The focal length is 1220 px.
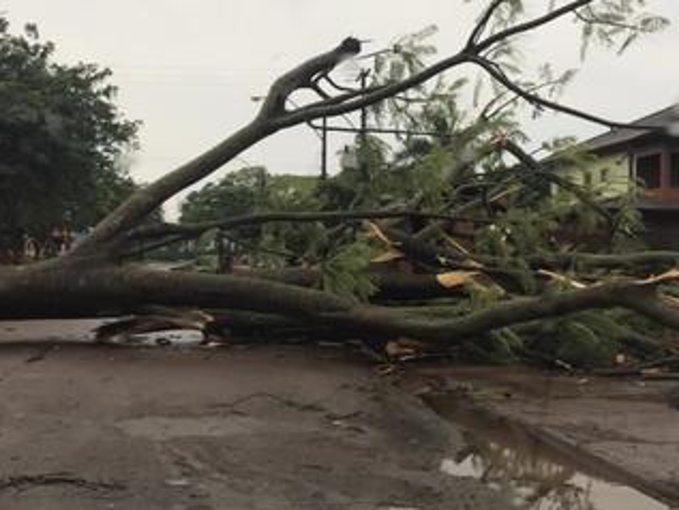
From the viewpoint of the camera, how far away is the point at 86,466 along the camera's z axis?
26.9 ft

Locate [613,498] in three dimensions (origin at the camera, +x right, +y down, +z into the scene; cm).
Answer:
(172, 153, 759)

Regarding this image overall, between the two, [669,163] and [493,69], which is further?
[669,163]

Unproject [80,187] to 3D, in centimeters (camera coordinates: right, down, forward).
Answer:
(-782, -204, 3720)

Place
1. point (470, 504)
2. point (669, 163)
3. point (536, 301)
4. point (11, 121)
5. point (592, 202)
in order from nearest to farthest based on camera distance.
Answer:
point (470, 504) < point (536, 301) < point (592, 202) < point (11, 121) < point (669, 163)

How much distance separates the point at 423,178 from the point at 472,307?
88.6 inches

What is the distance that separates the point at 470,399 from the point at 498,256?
3690 millimetres

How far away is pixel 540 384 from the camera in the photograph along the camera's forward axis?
43.6 feet

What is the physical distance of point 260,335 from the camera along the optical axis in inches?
665

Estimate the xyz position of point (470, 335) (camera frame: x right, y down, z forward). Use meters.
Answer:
(1.45, 0.89, 13.49)

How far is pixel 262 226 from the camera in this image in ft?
57.0

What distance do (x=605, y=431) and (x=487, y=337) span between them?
206 inches

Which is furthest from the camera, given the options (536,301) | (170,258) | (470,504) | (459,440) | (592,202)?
(170,258)

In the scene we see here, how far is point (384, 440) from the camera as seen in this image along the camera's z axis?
31.5ft

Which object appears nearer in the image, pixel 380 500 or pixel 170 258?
pixel 380 500

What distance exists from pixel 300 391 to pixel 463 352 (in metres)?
3.81

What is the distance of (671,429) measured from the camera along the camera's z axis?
9947mm

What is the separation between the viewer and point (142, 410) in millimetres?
10717

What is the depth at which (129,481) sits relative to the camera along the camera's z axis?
775cm

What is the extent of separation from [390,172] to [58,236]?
33808mm

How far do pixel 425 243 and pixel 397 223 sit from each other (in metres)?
0.71

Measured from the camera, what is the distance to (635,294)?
1224cm
